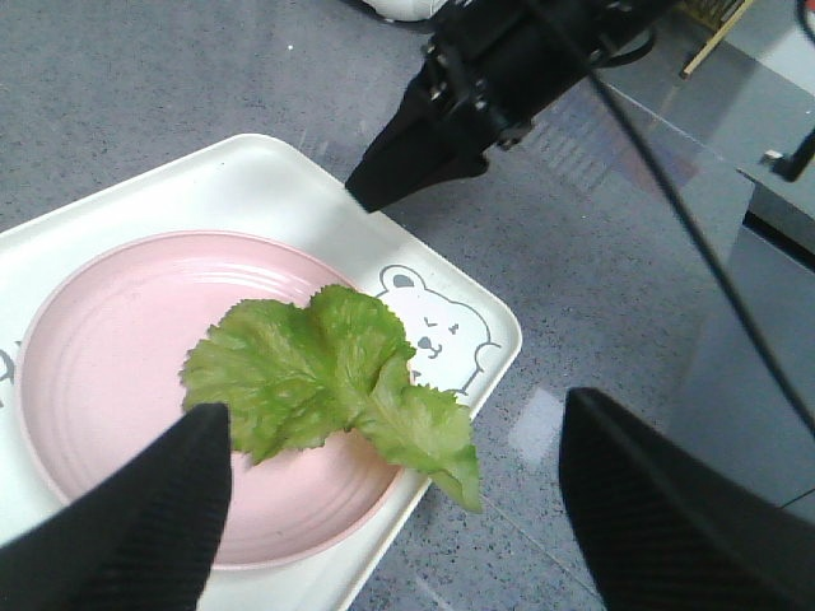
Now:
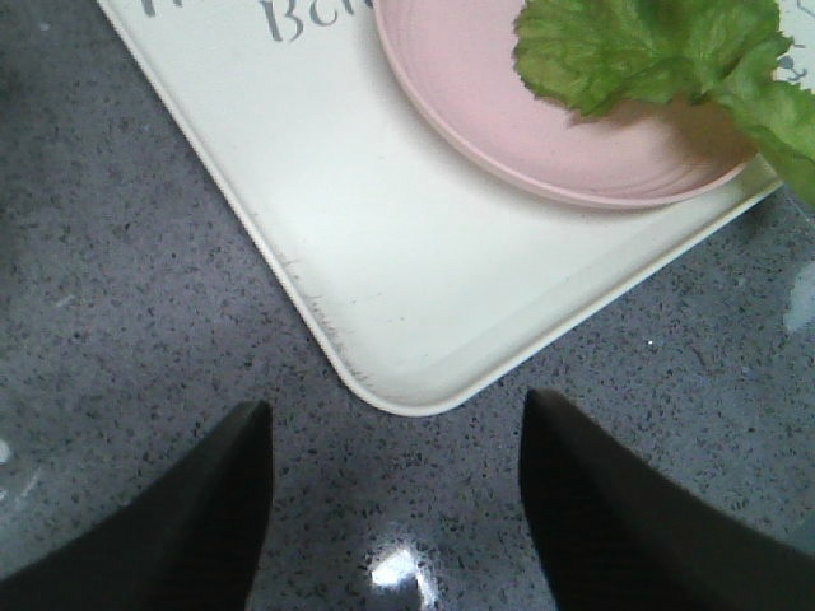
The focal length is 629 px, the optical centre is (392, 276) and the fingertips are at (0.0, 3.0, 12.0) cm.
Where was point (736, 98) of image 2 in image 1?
[379, 420]
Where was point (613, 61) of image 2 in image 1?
[277, 393]
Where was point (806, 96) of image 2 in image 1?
[435, 395]
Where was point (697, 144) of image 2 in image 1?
[363, 451]
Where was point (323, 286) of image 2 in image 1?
out of view
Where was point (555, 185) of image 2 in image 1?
[239, 547]
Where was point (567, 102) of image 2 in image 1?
[240, 446]
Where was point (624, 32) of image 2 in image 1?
[283, 364]
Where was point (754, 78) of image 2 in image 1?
[393, 388]
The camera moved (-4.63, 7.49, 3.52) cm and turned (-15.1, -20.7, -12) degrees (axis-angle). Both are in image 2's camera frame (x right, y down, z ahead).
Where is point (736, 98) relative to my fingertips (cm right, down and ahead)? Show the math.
In image 1: (379, 420)
Lens distortion: small
Corrected for the turn = (379, 420) rotated by (15.1, 20.7, 12) degrees = (598, 273)
Shift in y = 273 - 98 = 175 px
Pixels from centre = 273 - 276 = -3 px
Depth = (focal length * move down - pixels from centre * move ahead) / shift = (629 * 7.49 - (-3) * 3.52) / 175 = (4711.21 - (-10.56)) / 175 = 4721.77 / 175 = 27.0 cm
Right of the camera: about 14.6 cm
Down from the camera: about -7.5 cm
Offset = (right, down, depth) - fingertips = (14.6, -7.5, 27.0) - (0.0, 3.0, 12.0) = (14.6, -10.5, 15.0) cm
Would the fingertips close on that exact spot? no
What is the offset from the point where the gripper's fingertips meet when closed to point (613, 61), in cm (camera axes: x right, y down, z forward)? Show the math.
In image 1: (277, 393)
Lens distortion: small
Corrected for the turn = (277, 393) rotated by (15.1, 20.7, 12) degrees = (502, 223)
Shift in y = 223 - 61 = 162 px
Pixels from centre = 223 - 276 = -53 px
Depth = (focal length * move down - pixels from centre * move ahead) / shift = (629 * 7.49 - (-53) * 3.52) / 162 = (4711.21 - (-186.56)) / 162 = 4897.77 / 162 = 30.2 cm
Right of the camera: about 10.5 cm
Down from the camera: about -10.2 cm
Offset = (right, down, depth) - fingertips = (10.5, -10.2, 30.2) - (0.0, 3.0, 12.0) = (10.5, -13.2, 18.2) cm
Would the fingertips close on that exact spot? no
